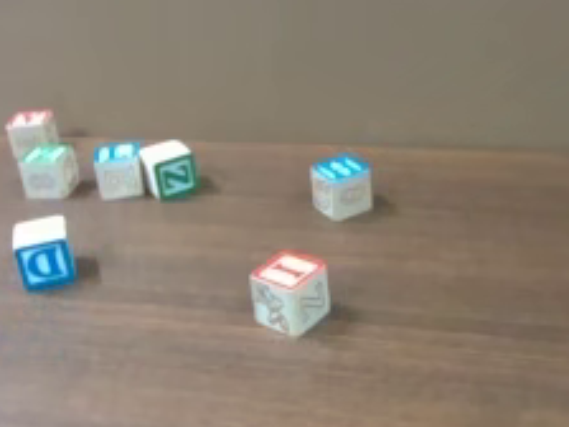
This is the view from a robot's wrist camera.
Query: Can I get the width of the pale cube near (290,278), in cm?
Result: 4.0 centimetres
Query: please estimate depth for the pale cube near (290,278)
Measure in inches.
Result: 16.8 inches
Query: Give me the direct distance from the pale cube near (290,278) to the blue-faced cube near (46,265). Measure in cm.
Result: 16.0 centimetres
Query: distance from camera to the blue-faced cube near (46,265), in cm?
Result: 48.3 centimetres
